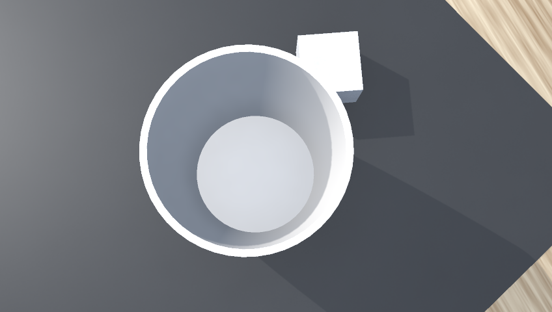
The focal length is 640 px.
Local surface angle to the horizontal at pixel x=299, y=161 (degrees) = 0
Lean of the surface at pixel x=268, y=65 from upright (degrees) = 1
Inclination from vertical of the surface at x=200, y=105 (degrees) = 3
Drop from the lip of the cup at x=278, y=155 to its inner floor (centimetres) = 9.3
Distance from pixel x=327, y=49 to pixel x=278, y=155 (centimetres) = 5.6
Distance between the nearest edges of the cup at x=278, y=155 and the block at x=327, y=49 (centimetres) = 0.8
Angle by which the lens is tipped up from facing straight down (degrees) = 7
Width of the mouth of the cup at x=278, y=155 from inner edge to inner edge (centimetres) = 6.8
